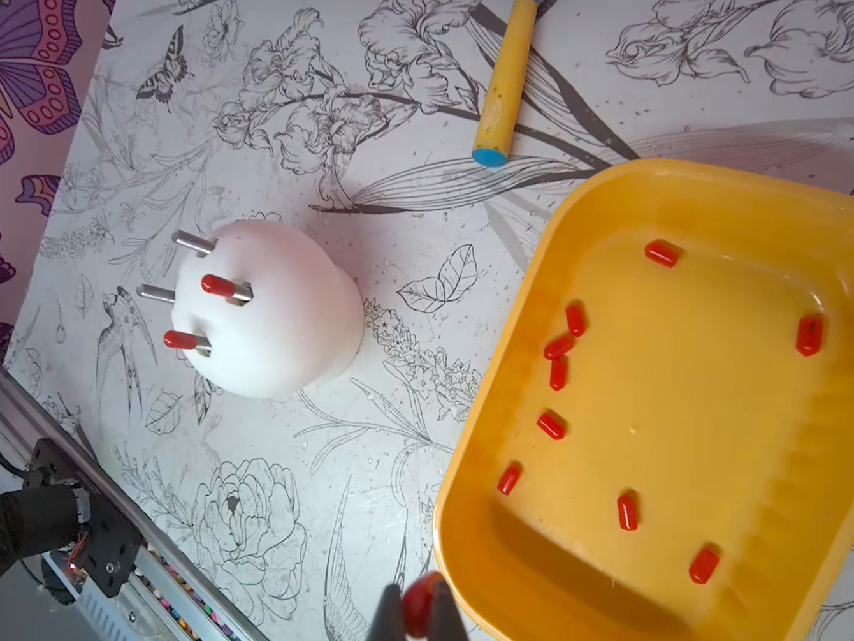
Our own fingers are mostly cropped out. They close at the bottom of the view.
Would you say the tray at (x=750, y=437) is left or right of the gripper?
right
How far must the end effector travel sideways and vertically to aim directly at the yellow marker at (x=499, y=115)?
right 5.5 centimetres, then up 9.8 centimetres
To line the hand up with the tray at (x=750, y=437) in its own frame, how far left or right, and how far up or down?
right 18.8 centimetres, then down 5.4 centimetres
